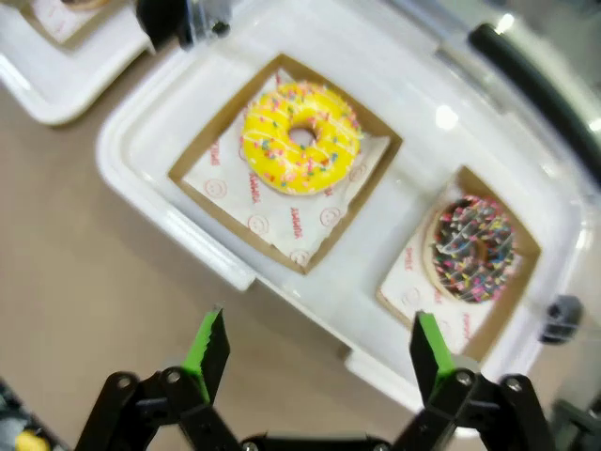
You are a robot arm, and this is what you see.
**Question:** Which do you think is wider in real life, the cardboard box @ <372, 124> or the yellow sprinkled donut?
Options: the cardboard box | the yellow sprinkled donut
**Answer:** the cardboard box

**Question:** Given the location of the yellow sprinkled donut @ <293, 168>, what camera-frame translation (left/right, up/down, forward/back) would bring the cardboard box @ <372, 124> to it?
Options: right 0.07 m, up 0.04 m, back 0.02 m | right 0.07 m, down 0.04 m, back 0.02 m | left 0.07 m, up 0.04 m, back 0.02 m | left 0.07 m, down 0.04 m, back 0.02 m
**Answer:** left 0.07 m, down 0.04 m, back 0.02 m

